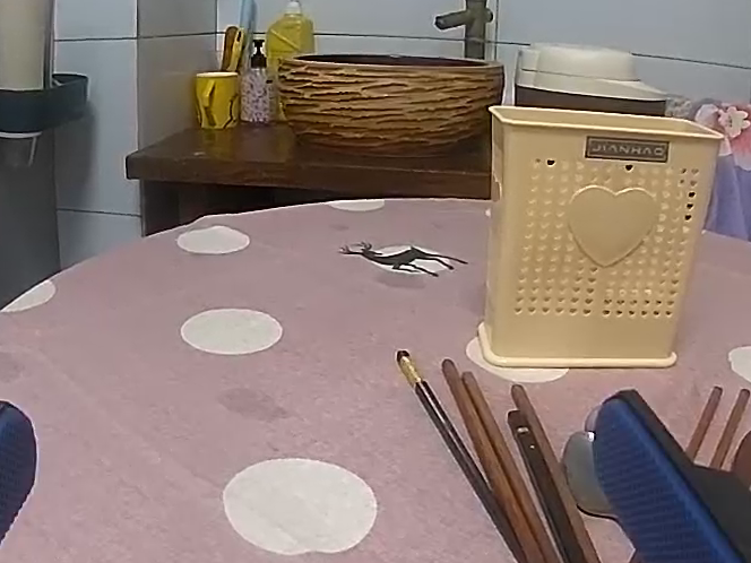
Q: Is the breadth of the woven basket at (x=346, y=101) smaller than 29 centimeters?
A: yes
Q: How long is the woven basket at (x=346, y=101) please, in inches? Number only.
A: 13.4
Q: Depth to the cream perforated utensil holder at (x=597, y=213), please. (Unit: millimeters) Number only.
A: 384
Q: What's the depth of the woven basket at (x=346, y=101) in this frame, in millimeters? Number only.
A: 1025
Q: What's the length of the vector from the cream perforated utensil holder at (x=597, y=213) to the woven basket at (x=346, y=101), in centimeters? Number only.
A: 67.1
